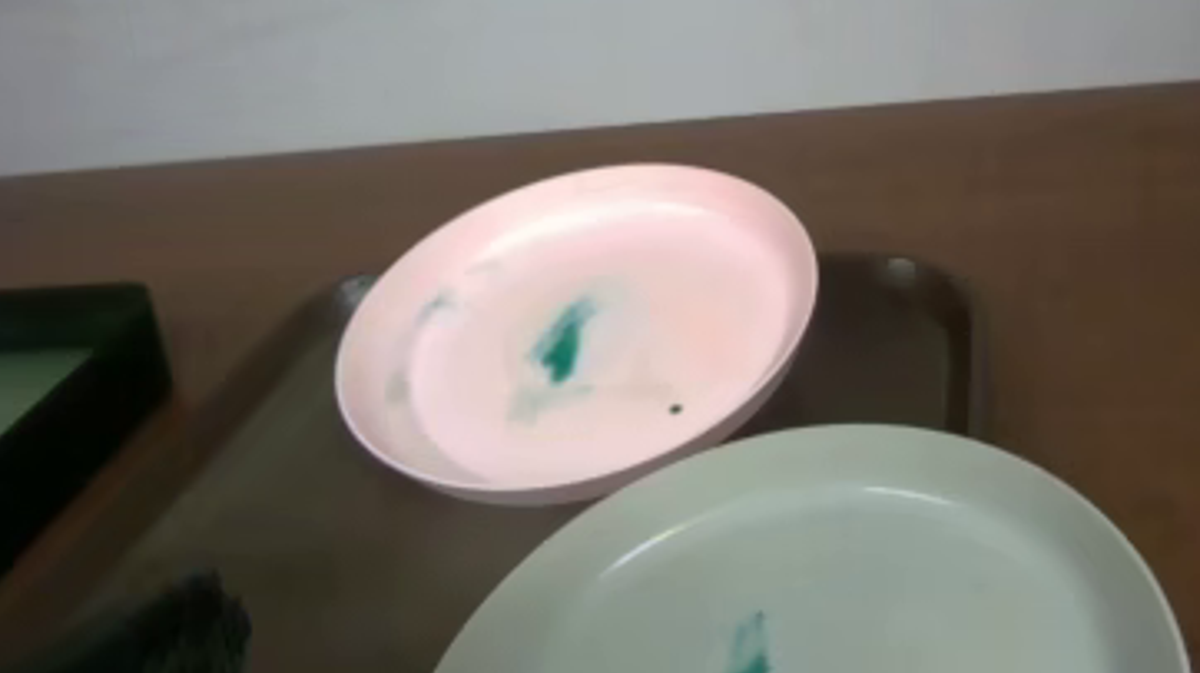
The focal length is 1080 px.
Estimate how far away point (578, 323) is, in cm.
44.6
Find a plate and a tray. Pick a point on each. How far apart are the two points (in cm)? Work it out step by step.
Plate: pixel (840, 634), depth ≈ 29.9 cm
Tray: pixel (362, 561), depth ≈ 35.4 cm
Difference in the image plane ≈ 15.3 cm
Depth difference = 35.4 − 29.9 = 5.5 cm
Distance = √(difference in the image plane² + depth difference²) = √(15.3² + 5.5²) = 16.3 cm
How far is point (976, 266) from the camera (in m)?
0.464
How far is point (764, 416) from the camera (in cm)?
39.3
